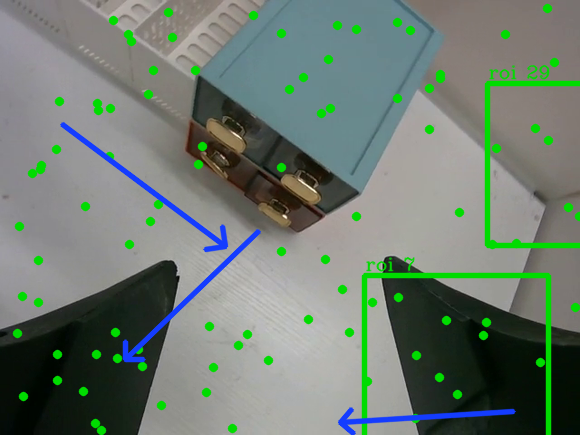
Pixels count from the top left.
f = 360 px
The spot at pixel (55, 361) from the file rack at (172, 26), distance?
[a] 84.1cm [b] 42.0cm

b

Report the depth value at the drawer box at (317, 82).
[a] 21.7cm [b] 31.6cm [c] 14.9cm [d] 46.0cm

b

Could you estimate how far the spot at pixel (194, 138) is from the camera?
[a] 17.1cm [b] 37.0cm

b

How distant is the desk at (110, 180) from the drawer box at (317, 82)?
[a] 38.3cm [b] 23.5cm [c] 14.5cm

b

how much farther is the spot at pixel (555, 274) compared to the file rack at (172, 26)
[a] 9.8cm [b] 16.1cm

a

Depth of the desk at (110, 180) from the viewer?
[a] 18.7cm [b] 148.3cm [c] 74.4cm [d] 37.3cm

d

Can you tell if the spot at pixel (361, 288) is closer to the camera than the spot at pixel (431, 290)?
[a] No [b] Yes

a

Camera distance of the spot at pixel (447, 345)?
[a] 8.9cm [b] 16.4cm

a

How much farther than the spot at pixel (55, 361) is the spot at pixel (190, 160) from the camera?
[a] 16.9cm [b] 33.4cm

b

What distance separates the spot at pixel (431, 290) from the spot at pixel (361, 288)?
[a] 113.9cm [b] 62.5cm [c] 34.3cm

c

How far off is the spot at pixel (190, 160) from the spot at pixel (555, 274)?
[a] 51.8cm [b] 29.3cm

a

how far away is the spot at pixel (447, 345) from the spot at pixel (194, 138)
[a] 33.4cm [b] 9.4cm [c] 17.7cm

a

